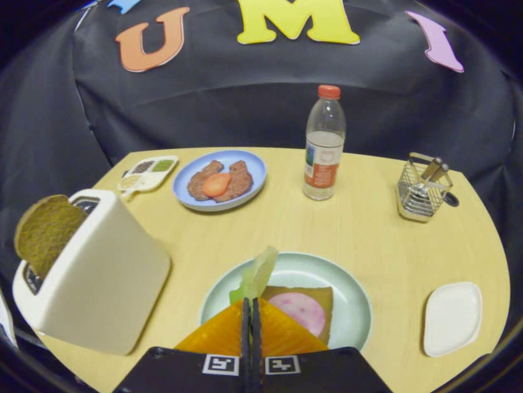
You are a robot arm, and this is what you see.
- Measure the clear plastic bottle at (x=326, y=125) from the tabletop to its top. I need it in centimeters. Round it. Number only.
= 22
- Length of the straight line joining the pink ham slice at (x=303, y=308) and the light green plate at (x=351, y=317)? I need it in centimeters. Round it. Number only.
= 7
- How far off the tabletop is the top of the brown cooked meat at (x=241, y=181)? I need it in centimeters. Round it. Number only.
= 2
